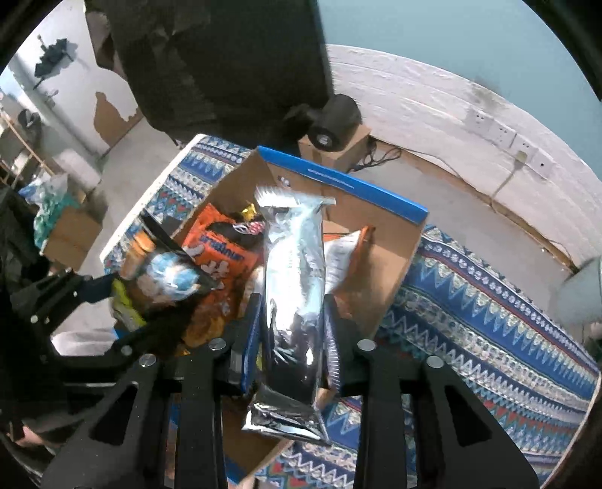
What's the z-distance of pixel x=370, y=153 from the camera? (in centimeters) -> It's roughly 84.4 cm from the lens.
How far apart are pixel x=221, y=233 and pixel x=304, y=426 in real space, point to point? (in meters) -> 0.163 m or so.
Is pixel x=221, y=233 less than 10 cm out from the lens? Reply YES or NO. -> NO
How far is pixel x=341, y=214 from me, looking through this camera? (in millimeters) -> About 298 mm.
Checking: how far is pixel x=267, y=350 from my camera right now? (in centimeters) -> Looks like 9.7 cm.
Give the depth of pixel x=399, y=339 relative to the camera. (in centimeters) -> Pixel x=399, y=339 sits about 23.0 cm away.
